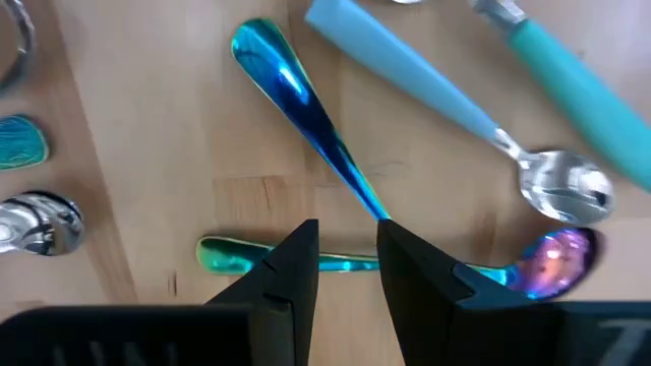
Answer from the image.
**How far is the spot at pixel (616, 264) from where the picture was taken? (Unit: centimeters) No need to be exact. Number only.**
18

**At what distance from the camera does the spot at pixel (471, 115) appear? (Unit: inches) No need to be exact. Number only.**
5

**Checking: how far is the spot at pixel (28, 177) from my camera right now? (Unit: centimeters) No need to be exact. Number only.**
13

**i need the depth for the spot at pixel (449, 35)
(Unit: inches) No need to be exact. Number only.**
5

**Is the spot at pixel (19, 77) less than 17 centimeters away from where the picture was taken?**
Yes

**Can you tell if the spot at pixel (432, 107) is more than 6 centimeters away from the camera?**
Yes

